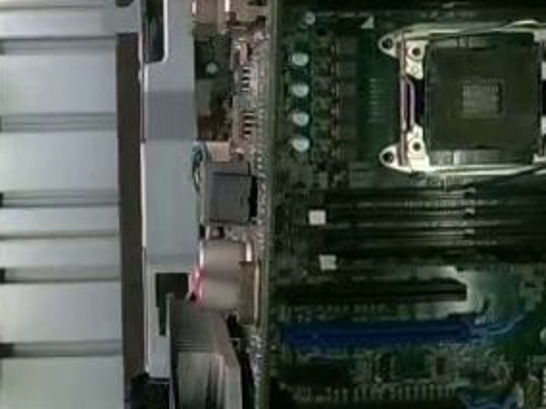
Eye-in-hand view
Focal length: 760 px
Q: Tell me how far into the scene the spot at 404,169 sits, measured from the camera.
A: Approximately 15.2 inches.
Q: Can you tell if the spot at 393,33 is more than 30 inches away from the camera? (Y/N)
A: N.
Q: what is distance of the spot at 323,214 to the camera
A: Approximately 14.4 inches.
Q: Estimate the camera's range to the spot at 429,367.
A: Approximately 15.7 inches.
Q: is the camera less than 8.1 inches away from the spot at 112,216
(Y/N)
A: N.
